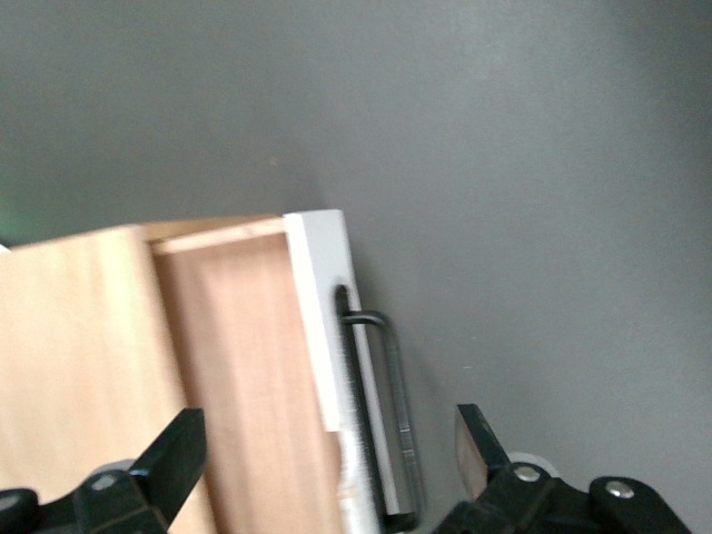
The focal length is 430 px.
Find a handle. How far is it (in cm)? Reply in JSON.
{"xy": [392, 353], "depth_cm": 30.3}
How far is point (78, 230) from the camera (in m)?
0.563
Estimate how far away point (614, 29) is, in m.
0.355
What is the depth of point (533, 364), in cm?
41.7
